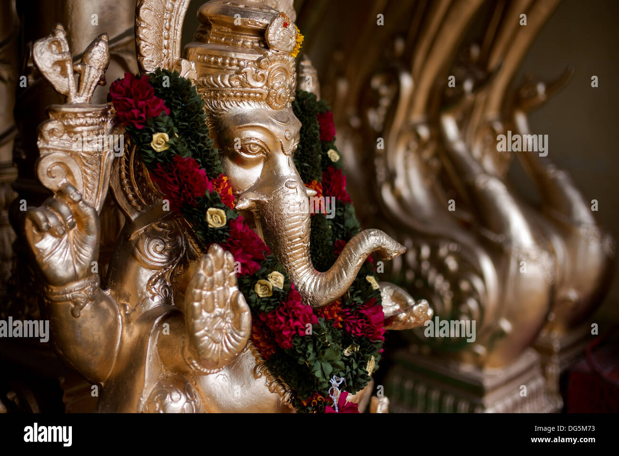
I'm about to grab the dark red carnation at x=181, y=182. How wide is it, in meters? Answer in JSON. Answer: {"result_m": 0.061}
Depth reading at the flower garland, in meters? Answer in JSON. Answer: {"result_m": 0.891}
